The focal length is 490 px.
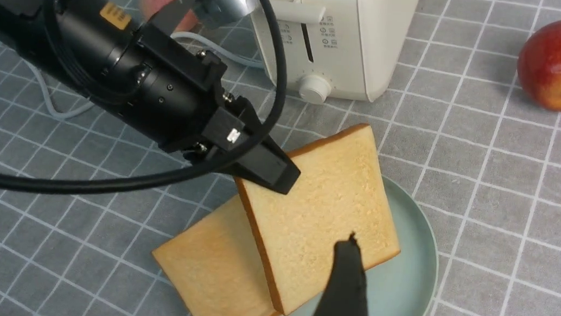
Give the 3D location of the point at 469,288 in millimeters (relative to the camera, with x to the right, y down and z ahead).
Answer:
(151, 104, 391)

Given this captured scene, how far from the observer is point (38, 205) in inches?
22.36

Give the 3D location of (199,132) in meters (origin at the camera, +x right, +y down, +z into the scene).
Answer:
(-0.049, -0.015, 0.298)

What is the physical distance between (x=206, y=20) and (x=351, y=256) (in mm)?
306

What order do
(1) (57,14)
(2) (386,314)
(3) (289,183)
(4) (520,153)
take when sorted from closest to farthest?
(1) (57,14) < (3) (289,183) < (2) (386,314) < (4) (520,153)

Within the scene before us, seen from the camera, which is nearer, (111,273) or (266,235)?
(266,235)

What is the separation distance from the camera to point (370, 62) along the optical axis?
0.443 meters

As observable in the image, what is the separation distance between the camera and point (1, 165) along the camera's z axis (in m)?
0.614

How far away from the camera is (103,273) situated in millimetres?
498

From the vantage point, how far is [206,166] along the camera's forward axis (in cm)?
27.8

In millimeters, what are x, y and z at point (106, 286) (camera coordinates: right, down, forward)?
(-170, 126, 488)

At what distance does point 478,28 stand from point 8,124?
589 millimetres

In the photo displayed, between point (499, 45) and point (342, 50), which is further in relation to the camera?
point (499, 45)

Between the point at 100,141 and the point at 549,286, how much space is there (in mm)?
486

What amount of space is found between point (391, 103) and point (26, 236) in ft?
1.381

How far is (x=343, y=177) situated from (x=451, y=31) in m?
0.273

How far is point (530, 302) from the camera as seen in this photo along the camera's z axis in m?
0.373

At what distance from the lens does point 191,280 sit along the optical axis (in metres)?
0.404

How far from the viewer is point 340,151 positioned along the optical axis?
1.197 ft

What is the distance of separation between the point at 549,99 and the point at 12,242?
0.561 m

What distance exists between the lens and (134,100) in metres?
0.297

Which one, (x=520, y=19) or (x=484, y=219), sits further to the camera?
(x=520, y=19)

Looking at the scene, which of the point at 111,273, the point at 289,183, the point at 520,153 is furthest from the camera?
the point at 111,273
